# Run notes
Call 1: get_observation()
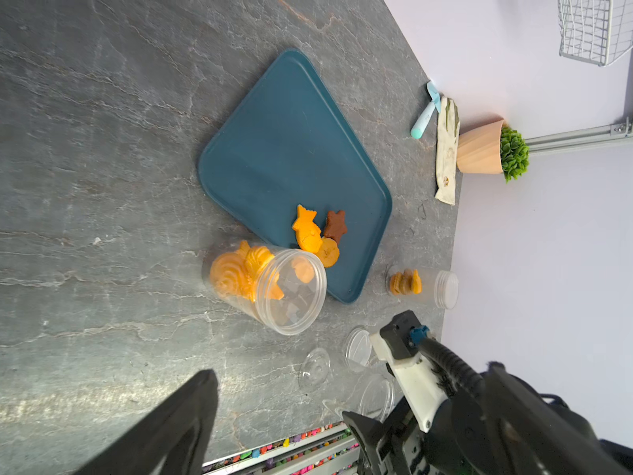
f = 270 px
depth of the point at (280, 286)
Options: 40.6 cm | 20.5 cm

20.5 cm

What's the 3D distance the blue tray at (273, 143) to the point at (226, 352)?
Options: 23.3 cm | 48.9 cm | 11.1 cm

23.3 cm

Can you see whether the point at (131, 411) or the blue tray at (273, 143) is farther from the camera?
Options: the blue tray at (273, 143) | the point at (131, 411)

the blue tray at (273, 143)

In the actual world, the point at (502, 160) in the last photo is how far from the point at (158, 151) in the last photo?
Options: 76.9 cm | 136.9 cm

76.9 cm

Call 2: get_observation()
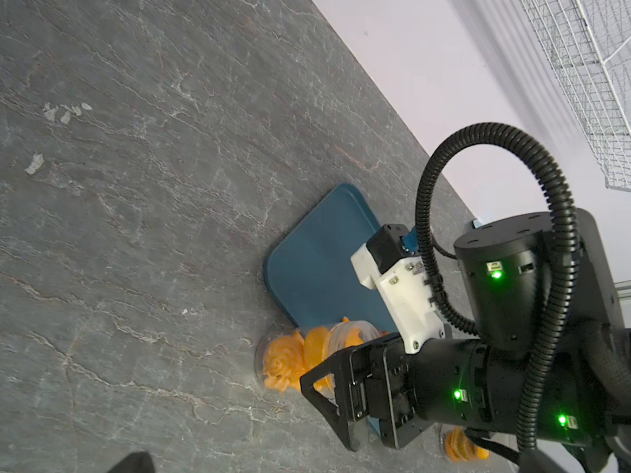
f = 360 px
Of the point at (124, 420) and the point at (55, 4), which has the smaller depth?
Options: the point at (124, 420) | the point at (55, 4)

the point at (124, 420)

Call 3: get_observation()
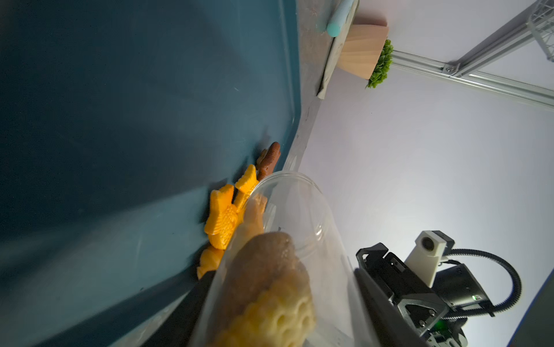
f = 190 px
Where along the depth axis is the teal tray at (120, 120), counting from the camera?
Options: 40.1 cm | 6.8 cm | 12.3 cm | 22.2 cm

6.8 cm

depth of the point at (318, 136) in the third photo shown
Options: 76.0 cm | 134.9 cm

76.0 cm

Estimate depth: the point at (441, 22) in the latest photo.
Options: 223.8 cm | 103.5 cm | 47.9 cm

47.9 cm

